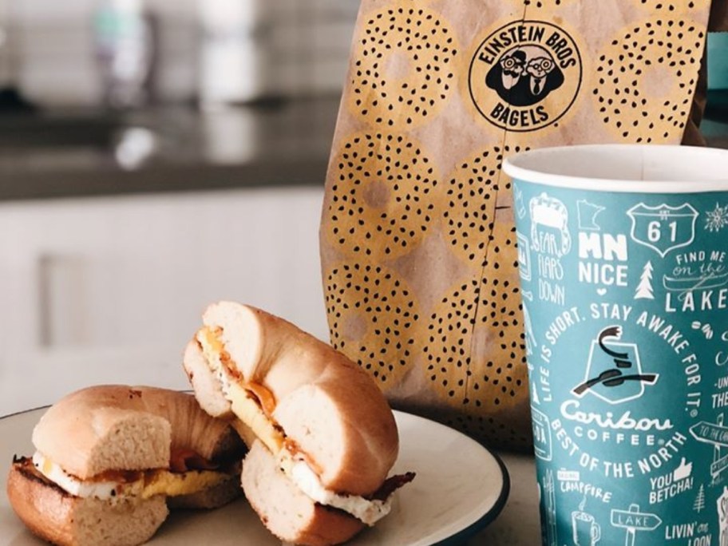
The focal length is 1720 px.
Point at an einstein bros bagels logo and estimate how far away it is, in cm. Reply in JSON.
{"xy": [525, 75], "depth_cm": 81.8}
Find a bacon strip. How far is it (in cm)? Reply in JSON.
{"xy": [392, 485], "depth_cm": 74.5}
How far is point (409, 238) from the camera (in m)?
0.860
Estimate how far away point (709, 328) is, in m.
0.655
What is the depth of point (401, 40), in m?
0.852
